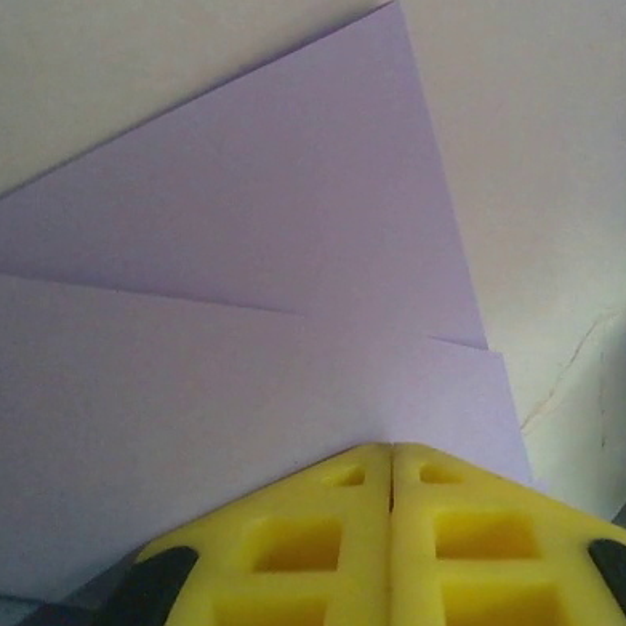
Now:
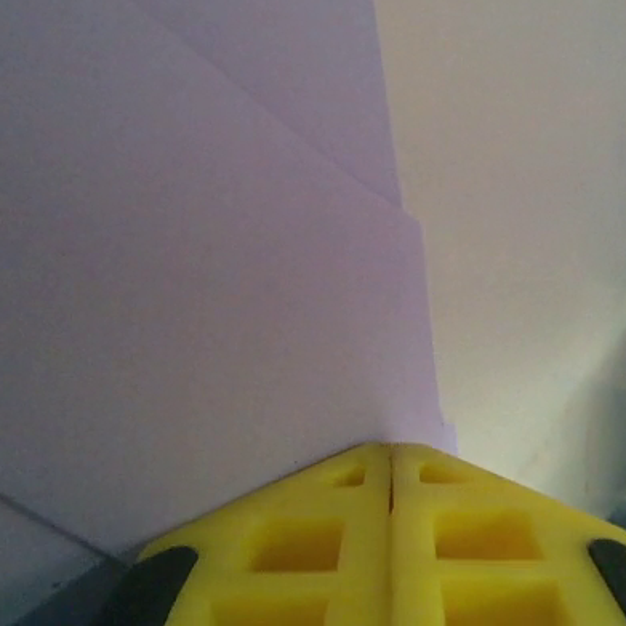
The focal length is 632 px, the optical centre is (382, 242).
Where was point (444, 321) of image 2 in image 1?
[421, 265]
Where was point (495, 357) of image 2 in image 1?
[487, 305]
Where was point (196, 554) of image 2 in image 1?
on the gripper
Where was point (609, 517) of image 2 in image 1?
out of view
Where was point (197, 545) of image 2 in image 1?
on the gripper
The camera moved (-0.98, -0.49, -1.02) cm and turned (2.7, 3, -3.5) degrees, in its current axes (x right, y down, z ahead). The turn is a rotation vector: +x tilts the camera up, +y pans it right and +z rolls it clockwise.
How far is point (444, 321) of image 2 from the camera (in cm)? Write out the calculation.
In image 1: (421, 265)
Lens distortion: small
With the camera's turn undone = (421, 265) rotated by (-2.7, -3, 3.5) degrees = (386, 296)
Shift in x = 386 − 444 = -58 px
Pixels from centre = 386 − 382 = 4 px
Depth = (focal length × move right − pixels from centre × move ahead) ÷ shift = (632 × (-0.98) − 4 × (-1.02)) ÷ (-58) = (-619.36 − (-4.08)) ÷ (-58) = -615.28 ÷ (-58) = 10.6 cm
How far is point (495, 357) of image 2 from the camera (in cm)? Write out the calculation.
In image 1: (487, 305)
Lens distortion: small
With the camera's turn undone = (487, 305) rotated by (-2.7, -3, 3.5) degrees = (449, 340)
Shift in x = 449 − 495 = -46 px
Pixels from centre = 449 − 382 = 67 px
Depth = (focal length × move right − pixels from centre × move ahead) ÷ shift = (632 × (-0.98) − 67 × (-1.02)) ÷ (-46) = (-619.36 − (-68.34)) ÷ (-46) = -551.02 ÷ (-46) = 12.0 cm
